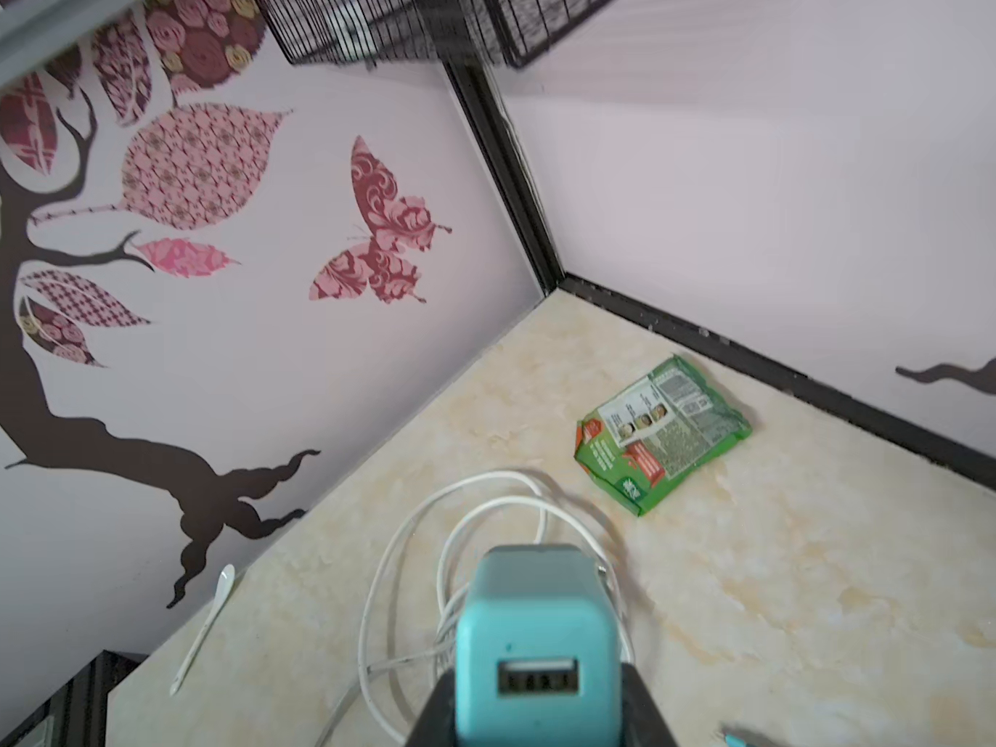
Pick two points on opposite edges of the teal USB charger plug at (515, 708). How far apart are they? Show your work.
Actual span: about 2.5 cm
Edge pixels: (456, 708), (621, 708)
Apparent span = 621 - 456 = 165 px
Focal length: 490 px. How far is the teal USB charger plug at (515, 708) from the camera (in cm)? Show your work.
Depth = focal length * actual span / apparent span = 490 * 2.5 / 165 = 7.4 cm
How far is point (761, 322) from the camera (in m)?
0.47
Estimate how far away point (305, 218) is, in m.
0.53
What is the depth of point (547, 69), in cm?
48.7
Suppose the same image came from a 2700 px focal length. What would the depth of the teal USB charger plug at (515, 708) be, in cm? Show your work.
Depth = focal length * actual span / apparent span = 2700 * 2.5 / 165 = 40.9 cm
